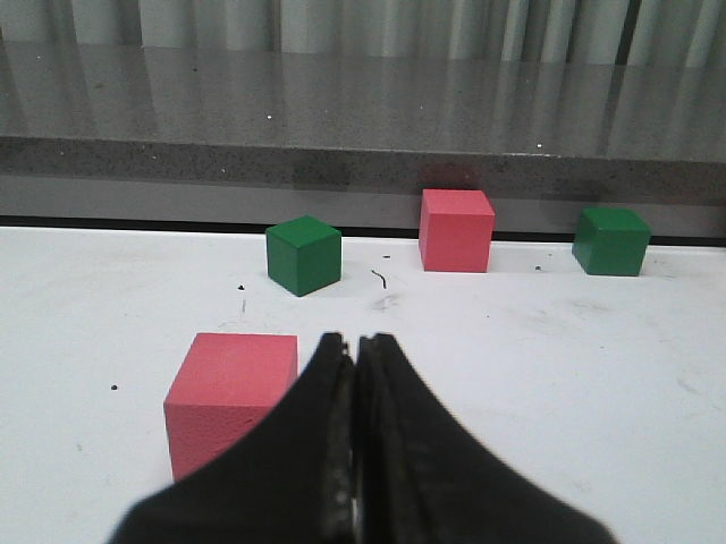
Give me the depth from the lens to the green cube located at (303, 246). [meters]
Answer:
approx. 0.455 meters
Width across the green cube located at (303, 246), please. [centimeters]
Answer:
approx. 6.4 centimeters
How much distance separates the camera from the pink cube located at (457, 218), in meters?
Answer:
approx. 0.494 meters
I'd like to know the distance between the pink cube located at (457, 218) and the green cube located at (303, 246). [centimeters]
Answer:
approx. 14.1 centimeters
